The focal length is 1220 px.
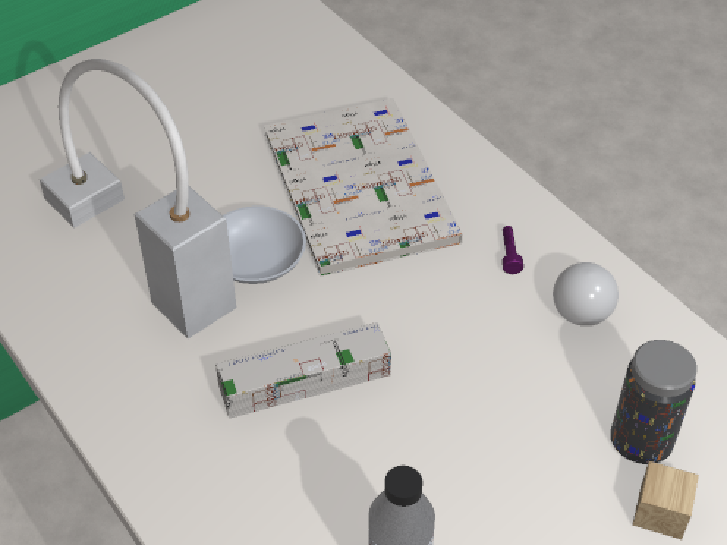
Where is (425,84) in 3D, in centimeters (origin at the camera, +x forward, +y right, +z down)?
(253.5, 12.8, -39.0)

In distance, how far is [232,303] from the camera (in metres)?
1.301

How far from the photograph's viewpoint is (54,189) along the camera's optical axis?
138.4 centimetres

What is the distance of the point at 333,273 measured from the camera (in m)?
1.346

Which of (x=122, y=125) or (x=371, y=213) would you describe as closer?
(x=371, y=213)

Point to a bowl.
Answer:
[263,243]

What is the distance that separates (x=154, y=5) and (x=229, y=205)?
1.242 ft

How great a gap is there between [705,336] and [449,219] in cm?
30.2

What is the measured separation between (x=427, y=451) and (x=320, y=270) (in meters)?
0.254

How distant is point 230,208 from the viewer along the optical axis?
1412mm

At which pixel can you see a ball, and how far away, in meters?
(585,293), 1.251 meters

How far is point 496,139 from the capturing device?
2.422m

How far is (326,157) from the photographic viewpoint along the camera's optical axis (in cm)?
144.6

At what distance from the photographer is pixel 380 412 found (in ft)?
4.016

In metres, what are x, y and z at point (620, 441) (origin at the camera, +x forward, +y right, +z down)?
(1.176, 0.244, 0.161)

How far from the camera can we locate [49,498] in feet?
6.157

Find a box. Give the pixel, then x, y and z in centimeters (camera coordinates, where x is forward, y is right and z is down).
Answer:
(304,369), at (121.1, -5.9, 9.7)

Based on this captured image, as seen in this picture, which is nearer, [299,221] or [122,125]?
[299,221]

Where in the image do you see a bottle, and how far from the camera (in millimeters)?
[400, 542], 990 millimeters

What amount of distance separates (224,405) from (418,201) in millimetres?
342
